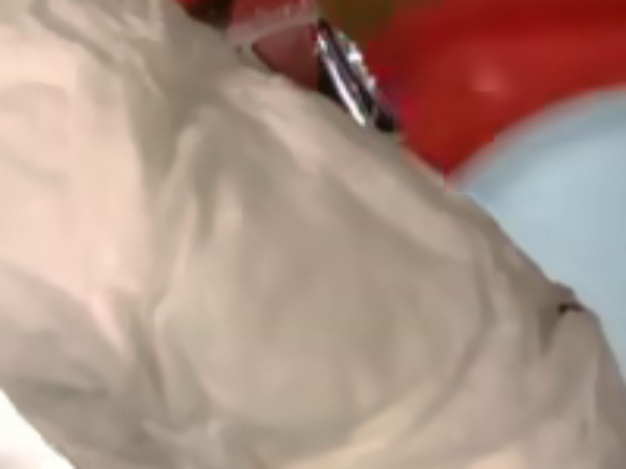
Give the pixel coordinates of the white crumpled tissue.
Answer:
(228, 313)

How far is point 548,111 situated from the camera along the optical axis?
1.001 feet

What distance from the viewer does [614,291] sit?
301mm

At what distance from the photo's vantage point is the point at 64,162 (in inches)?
3.41

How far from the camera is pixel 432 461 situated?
8.2 cm

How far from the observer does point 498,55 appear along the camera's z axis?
0.31m

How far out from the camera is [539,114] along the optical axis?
0.30 meters

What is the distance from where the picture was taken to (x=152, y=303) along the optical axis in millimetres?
85

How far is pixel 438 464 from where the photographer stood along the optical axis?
0.08 metres
